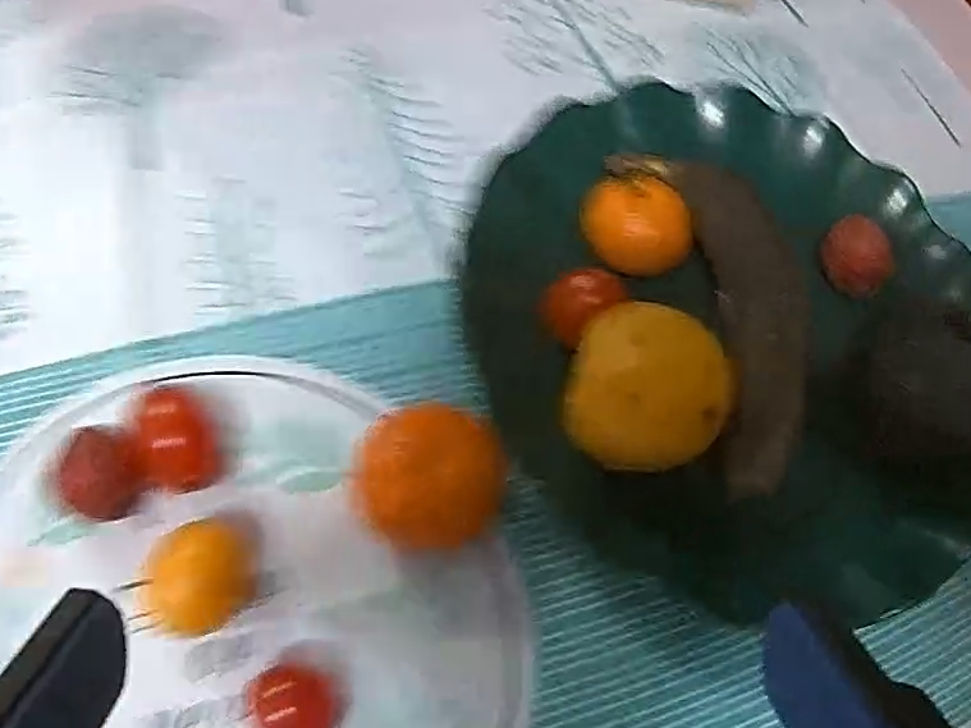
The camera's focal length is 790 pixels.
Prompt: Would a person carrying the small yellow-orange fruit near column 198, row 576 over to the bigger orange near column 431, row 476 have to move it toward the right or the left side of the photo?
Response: right

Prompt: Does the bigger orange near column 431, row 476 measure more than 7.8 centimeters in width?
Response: Nope

